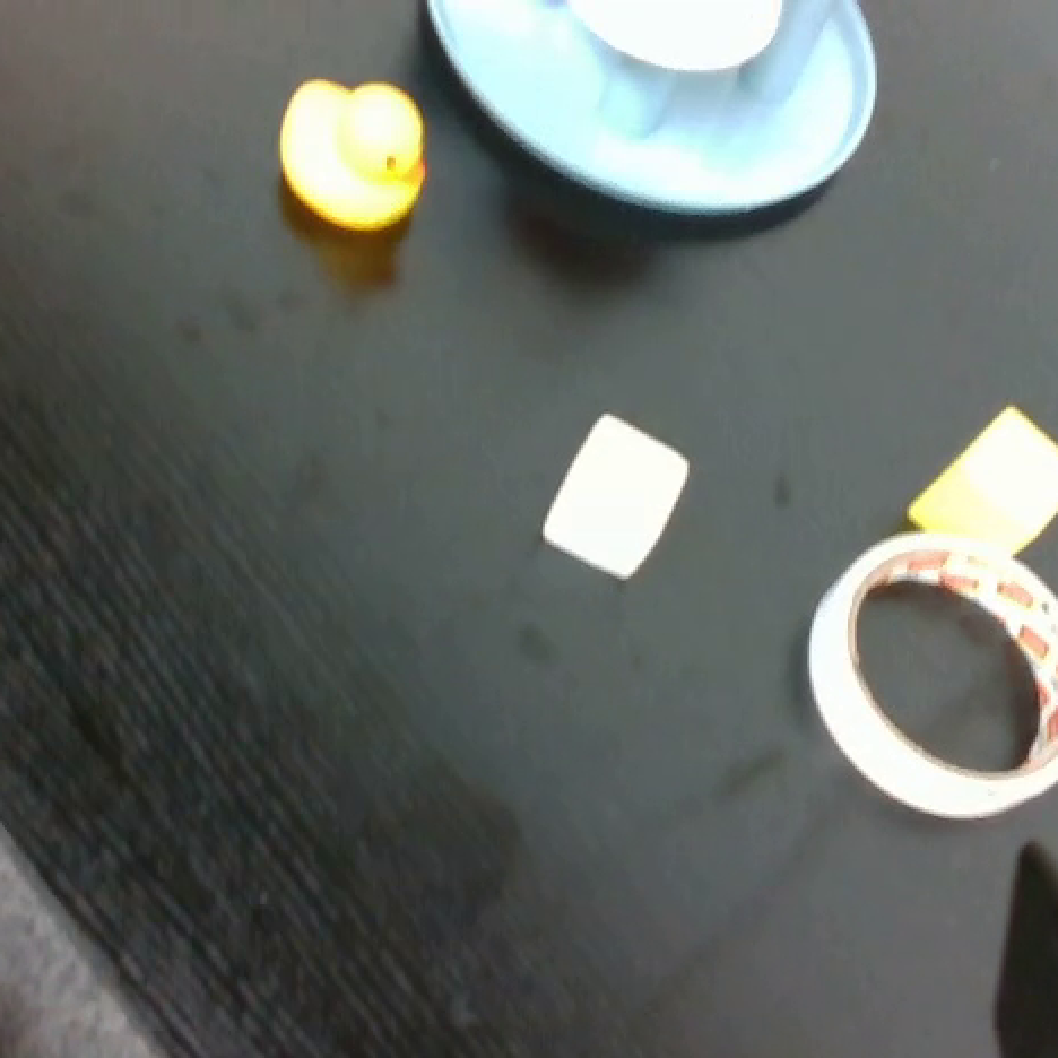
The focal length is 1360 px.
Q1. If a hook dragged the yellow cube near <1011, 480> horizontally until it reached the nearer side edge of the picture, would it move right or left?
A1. right

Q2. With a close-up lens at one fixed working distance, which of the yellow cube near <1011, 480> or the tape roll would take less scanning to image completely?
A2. the yellow cube

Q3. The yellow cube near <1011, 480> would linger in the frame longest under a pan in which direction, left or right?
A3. right

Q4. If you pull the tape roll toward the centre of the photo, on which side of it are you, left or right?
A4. left

